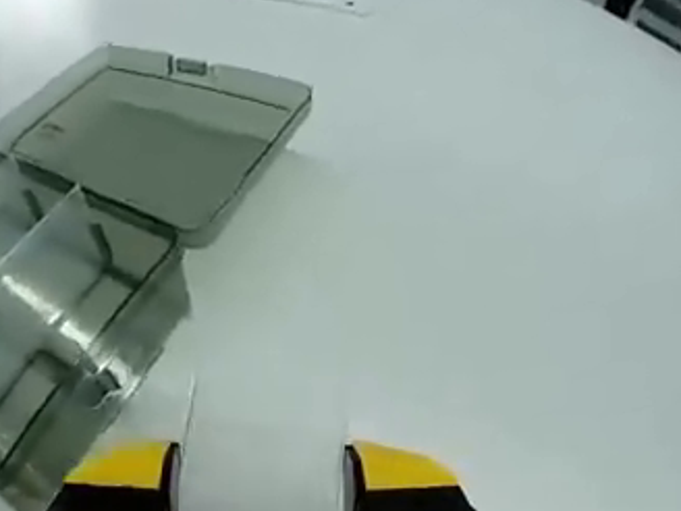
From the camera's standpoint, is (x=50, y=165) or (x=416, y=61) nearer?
(x=50, y=165)

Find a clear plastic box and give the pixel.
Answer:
(9, 306)

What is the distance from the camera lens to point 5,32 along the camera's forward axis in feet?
1.251

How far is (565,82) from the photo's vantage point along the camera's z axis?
409 millimetres

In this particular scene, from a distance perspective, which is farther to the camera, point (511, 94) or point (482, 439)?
point (511, 94)

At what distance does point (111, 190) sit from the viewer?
0.182 meters

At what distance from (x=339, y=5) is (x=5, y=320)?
0.462 metres

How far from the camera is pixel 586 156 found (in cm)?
31.6

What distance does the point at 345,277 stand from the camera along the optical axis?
0.210 m

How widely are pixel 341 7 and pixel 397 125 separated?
241 millimetres

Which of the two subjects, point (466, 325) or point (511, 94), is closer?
point (466, 325)

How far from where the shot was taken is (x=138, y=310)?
0.455 ft

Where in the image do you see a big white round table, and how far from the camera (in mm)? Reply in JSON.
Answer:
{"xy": [545, 202], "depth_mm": 268}

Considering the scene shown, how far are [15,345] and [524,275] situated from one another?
252 millimetres

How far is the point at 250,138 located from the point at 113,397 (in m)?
0.140

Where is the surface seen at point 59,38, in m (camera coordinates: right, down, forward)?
(-0.292, -0.242, 0.360)

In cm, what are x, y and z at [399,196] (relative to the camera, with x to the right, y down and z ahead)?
(3.5, -3.4, 25.1)

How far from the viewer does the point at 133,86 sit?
0.776 ft

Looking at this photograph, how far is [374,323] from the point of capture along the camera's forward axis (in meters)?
0.196
